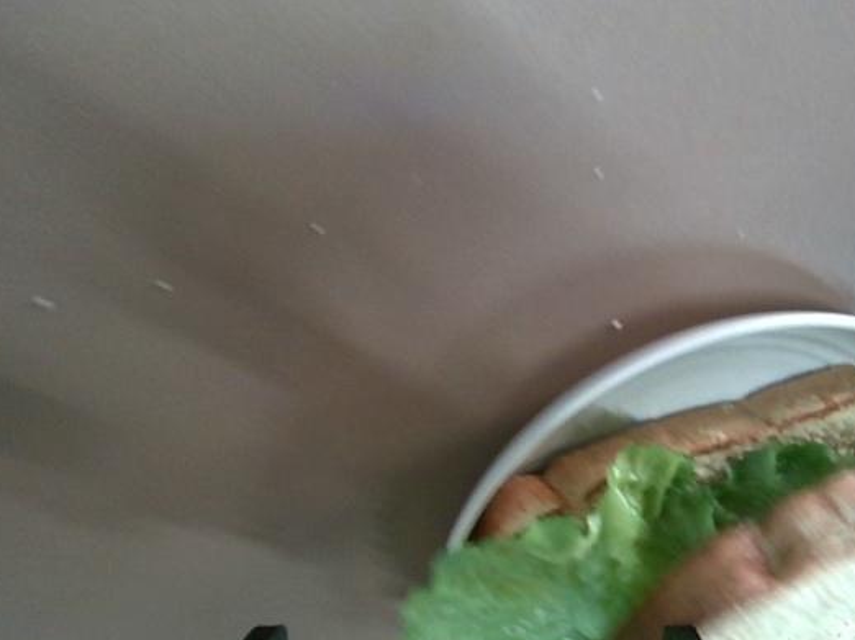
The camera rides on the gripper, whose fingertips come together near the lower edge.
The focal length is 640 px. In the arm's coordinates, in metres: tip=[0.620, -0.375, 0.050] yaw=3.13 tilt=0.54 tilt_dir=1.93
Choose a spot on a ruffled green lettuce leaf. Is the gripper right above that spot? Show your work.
Ruffled green lettuce leaf: at (529, 629)
Where the gripper would land: (472, 612)
Offset right in the image: about 0.014 m
Offset up in the image: about -0.006 m
Image right, in the arm's axes = (cos(yaw), sin(yaw)) = (cos(3.13), sin(3.13)) = (-1.000, 0.012)
Image up, in the arm's axes = (-sin(yaw), cos(yaw)) = (-0.012, -1.000)
Move = offset right * image right + offset up * image up = 0.014 * (-1.000, 0.012) + (-0.006) * (-0.012, -1.000) = (-0.014, 0.006) m
Goal = tip + move = (0.620, -0.375) + (-0.014, 0.006) = (0.606, -0.369) m
Length of the move = sqrt((-0.014)^2 + 0.006^2) = 0.015 m
Lined up (within 0.02 m)? 0.015 < 0.02, so yes
